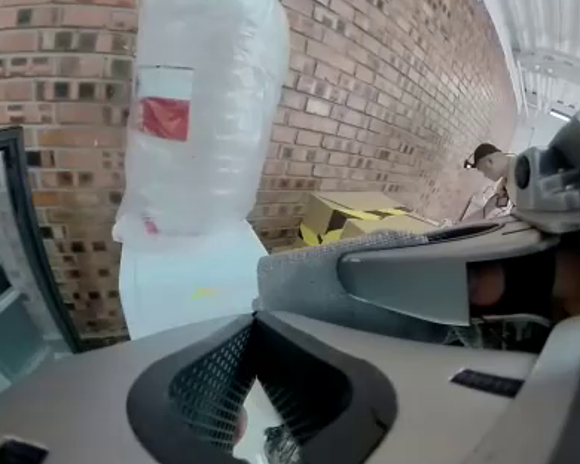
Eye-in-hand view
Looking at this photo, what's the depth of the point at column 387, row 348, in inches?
3.0 in or so.
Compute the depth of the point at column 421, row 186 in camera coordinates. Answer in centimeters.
Depth: 138.6 cm.
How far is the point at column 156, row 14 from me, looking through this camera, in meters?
Depth: 0.160 m.
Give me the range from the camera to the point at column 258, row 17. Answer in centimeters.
That's 20.2 cm.
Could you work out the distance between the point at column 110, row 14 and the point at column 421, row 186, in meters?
I'd say 1.698 m.
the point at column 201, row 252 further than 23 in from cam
no
